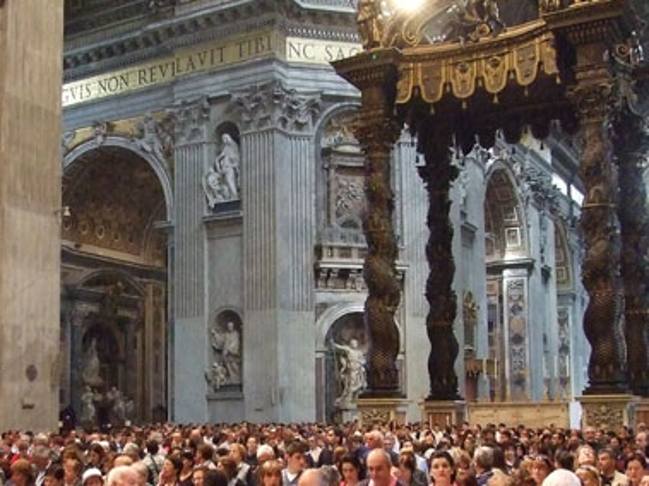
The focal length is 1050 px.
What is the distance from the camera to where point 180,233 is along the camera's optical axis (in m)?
27.0

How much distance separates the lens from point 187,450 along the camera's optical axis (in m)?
10.2

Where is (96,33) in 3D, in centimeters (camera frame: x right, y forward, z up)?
(-650, 2994, 597)

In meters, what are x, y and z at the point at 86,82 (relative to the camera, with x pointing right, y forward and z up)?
(-6.85, 30.05, 4.60)

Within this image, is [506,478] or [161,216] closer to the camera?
[506,478]

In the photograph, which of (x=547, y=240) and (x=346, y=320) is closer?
(x=346, y=320)

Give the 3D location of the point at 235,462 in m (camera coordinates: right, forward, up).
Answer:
(-0.77, 8.94, -1.91)

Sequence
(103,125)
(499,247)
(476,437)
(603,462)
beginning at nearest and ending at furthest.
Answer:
(603,462), (476,437), (103,125), (499,247)

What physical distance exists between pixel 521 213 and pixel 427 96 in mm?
18181

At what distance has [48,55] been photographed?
1673 centimetres

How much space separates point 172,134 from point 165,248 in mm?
5390

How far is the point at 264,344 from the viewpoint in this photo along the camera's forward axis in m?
25.1

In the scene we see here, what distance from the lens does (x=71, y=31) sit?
3058 centimetres

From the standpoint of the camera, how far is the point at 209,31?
27.3m

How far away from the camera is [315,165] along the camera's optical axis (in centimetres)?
2645

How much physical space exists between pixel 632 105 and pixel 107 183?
1718 centimetres

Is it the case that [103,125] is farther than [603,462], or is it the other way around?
[103,125]

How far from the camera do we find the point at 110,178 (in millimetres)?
30567

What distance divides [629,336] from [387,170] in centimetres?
530

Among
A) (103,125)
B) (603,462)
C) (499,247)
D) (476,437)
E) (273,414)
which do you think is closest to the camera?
(603,462)

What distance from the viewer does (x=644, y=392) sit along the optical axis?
17.6 meters

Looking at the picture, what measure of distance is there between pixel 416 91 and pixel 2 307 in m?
7.21

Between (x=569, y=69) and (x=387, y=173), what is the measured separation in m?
3.08
